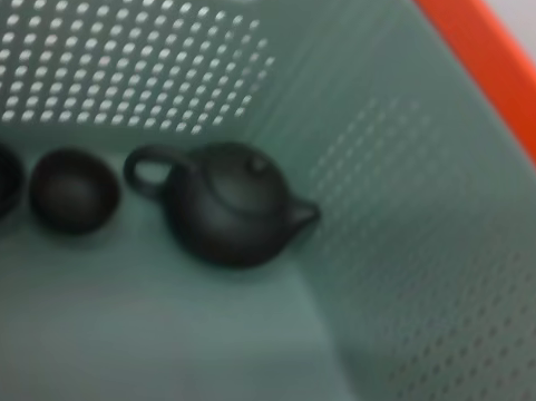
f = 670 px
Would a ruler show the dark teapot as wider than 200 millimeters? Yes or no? no
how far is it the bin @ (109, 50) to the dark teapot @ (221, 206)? about 103 millimeters
